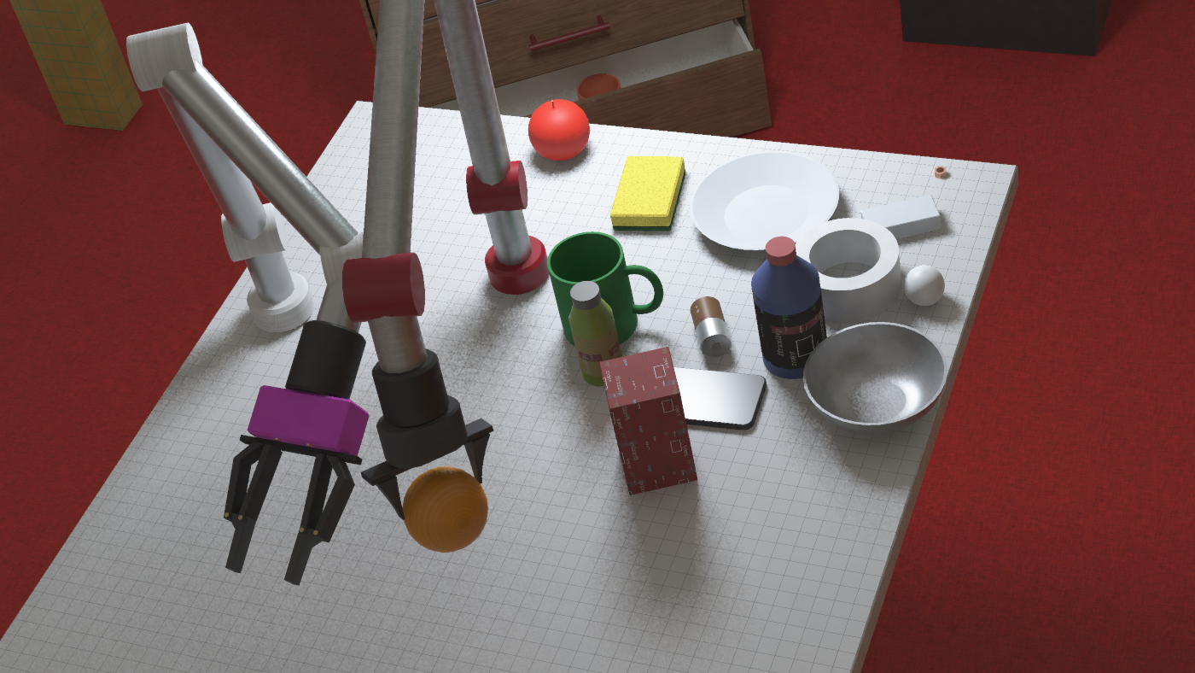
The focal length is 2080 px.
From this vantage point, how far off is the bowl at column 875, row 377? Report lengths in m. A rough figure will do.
2.1
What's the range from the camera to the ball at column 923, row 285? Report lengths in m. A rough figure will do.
2.2
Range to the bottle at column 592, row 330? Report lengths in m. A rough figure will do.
2.1
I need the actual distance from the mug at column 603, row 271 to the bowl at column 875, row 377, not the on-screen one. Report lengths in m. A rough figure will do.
0.3
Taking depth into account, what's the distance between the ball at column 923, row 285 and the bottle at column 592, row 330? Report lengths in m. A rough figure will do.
0.4
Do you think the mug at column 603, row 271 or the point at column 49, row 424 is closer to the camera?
mug at column 603, row 271
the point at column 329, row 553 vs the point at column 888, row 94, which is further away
point at column 888, row 94
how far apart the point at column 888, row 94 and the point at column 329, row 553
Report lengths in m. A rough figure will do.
1.7
